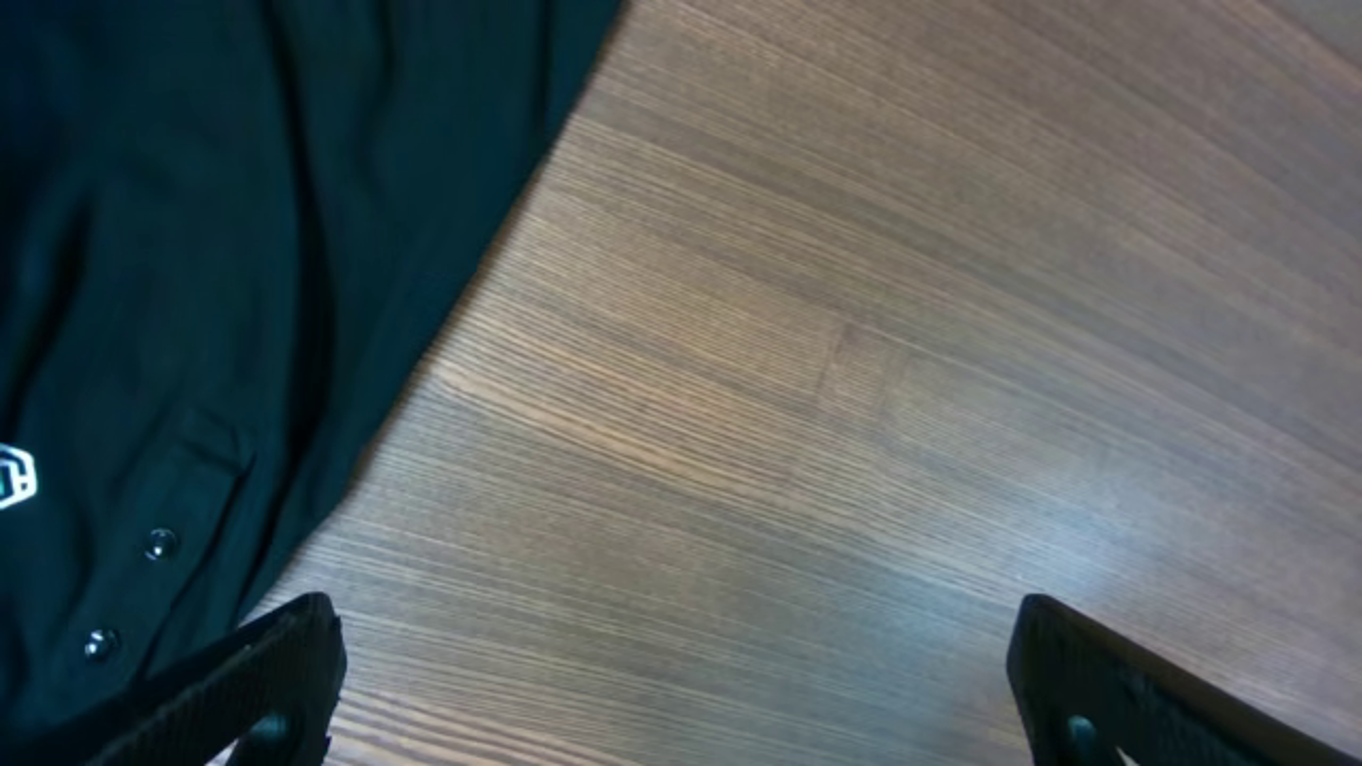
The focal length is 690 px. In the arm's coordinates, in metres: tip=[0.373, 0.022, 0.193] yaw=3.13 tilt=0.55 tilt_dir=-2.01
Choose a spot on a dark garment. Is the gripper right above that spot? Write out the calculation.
Dark garment: at (271, 152)
Where the gripper would land: (561, 482)
Error right in the picture ~ -0.111 m
Error up in the picture ~ 0.127 m
Picture right, in the arm's axes = (cos(yaw), sin(yaw)) = (cos(3.13), sin(3.13)) = (-1.000, 0.012)
Picture up, in the arm's axes = (-sin(yaw), cos(yaw)) = (-0.012, -1.000)
Move = error right * picture right + error up * picture up = -0.111 * (-1.000, 0.012) + 0.127 * (-0.012, -1.000) = (0.109, -0.128) m
Target = tip + move = (0.373, 0.022) + (0.109, -0.128) = (0.482, -0.106) m
Length of the move = sqrt(0.109**2 + (-0.128)**2) = 0.168 m
Lined up (within 0.02 m)? 0.168 >= 0.02, so no
